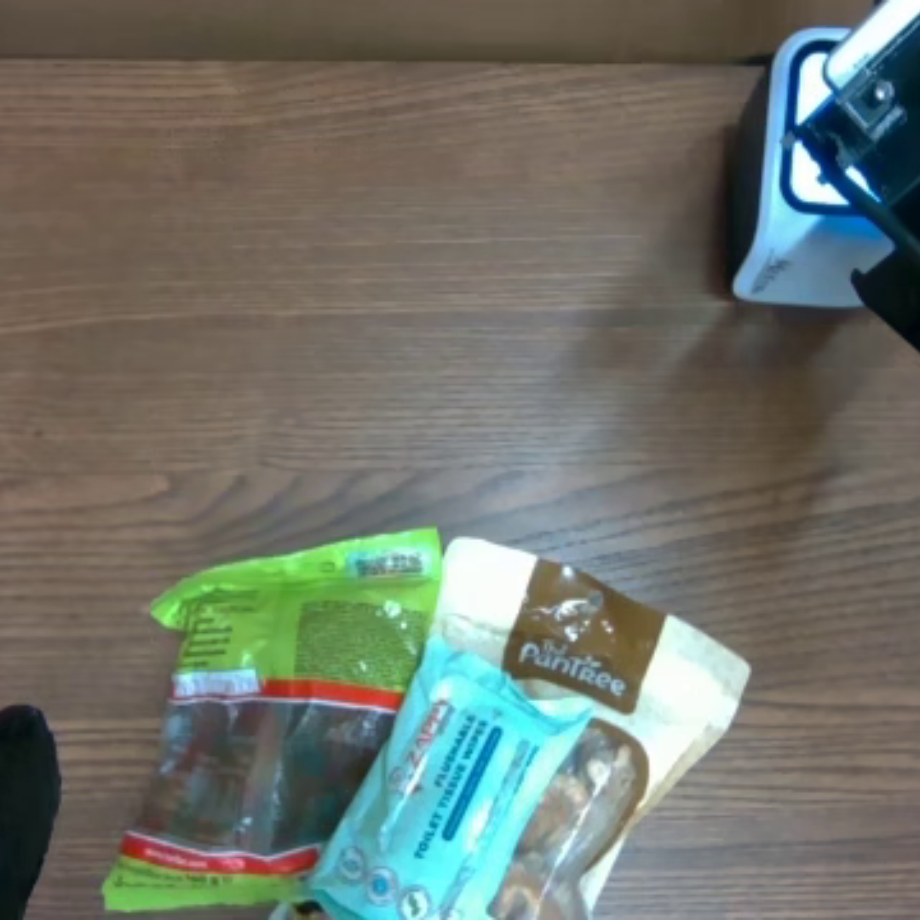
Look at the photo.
Operator: What vertical jog, in the end effector's frame, puts the fingertips in line with the packet at pixel (x=435, y=819)?
Robot: 21.1 centimetres down
Operator: Project the fingertip-to-packet at pixel (x=435, y=819) vector onto the approach axis: how long is it?
Robot: 17.2 centimetres
Operator: sideways move needed to align with the packet at pixel (x=435, y=819)?
Robot: 1.9 centimetres to the left
